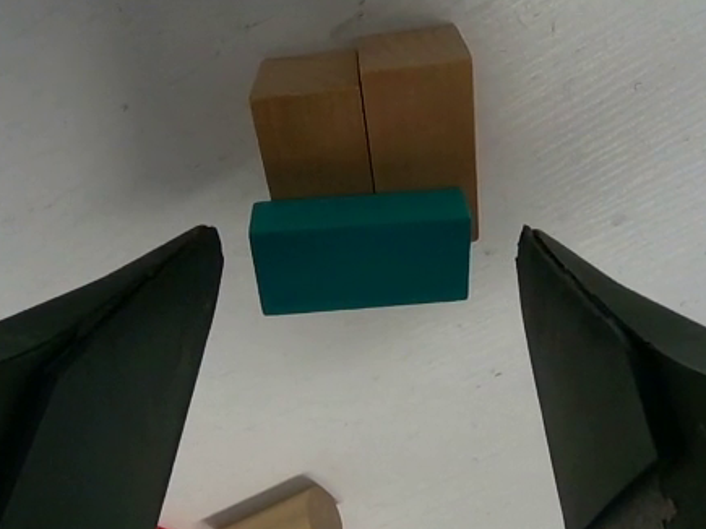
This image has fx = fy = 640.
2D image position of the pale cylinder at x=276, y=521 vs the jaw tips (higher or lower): lower
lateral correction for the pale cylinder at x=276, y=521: left
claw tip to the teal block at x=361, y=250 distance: 0.005 meters
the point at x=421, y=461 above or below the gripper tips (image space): below
